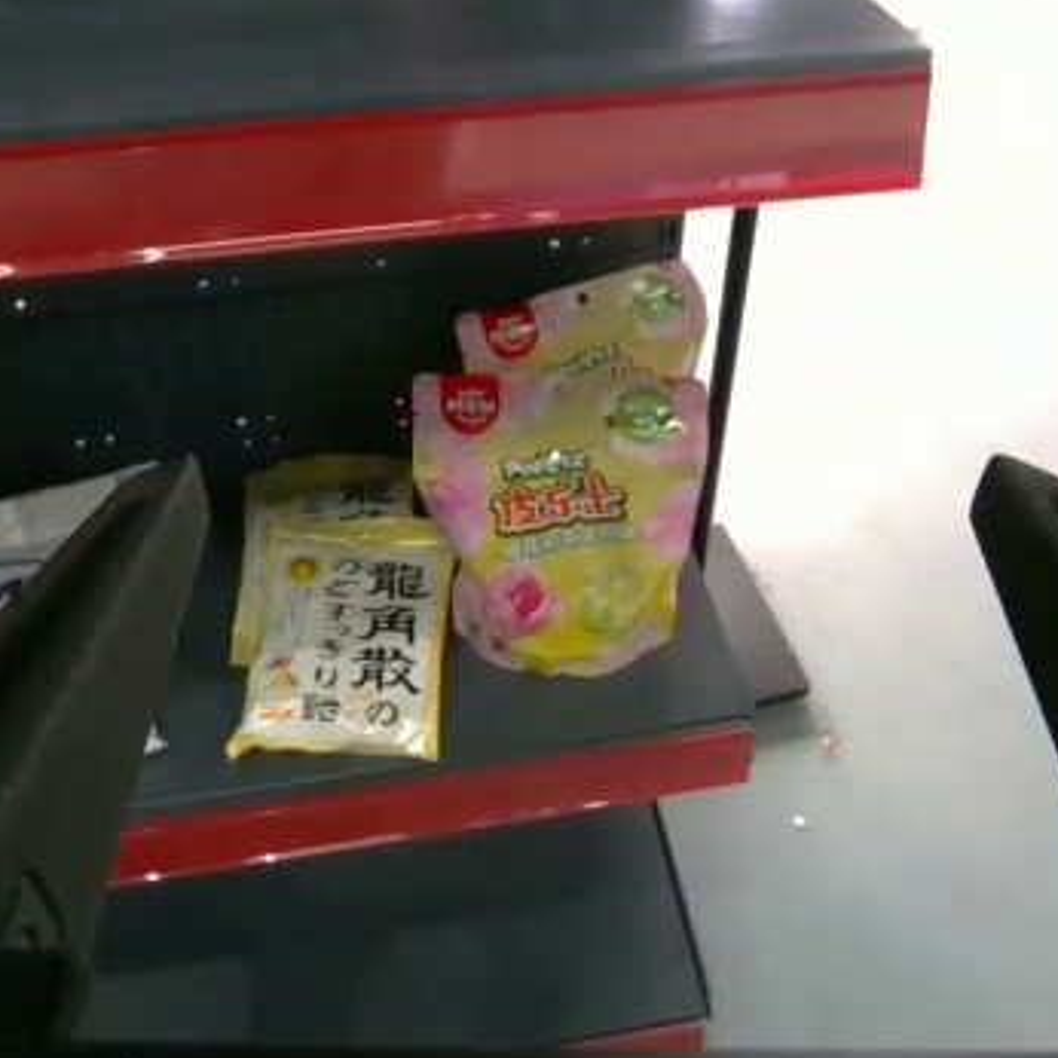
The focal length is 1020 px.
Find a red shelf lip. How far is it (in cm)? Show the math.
Location: (93, 203)
Opposite edges: (224, 126), (236, 254)
Apparent size = sqrt((236 - 224)^2 + (254 - 126)^2) = 129 px
Actual size: about 3.8 cm
Distance = focal length * actual size / apparent size = 1020 * 3.8 / 129 = 30.0 cm
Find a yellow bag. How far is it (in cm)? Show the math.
Location: (344, 683)
Opposite edges: (260, 633), (440, 646)
Apparent size = sqrt((440 - 260)^2 + (646 - 633)^2) = 180 px
Actual size: about 11.8 cm
Distance = focal length * actual size / apparent size = 1020 * 11.8 / 180 = 66.9 cm
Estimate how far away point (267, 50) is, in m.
0.345
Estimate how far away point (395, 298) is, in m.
0.720
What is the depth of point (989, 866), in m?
1.193
